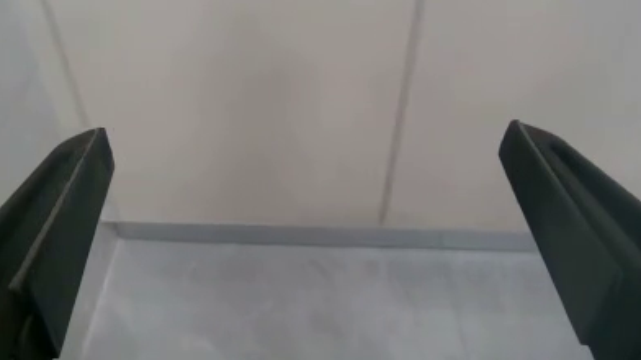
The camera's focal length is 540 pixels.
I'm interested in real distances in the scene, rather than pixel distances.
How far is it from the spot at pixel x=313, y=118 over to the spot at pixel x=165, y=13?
approx. 206mm
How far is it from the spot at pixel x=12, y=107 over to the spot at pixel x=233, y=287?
approx. 434mm
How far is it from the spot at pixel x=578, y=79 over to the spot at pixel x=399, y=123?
approx. 200mm
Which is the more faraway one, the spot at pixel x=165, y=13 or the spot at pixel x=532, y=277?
the spot at pixel x=532, y=277
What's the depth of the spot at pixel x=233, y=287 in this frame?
approx. 831mm
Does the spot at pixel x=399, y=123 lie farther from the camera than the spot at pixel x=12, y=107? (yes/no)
yes
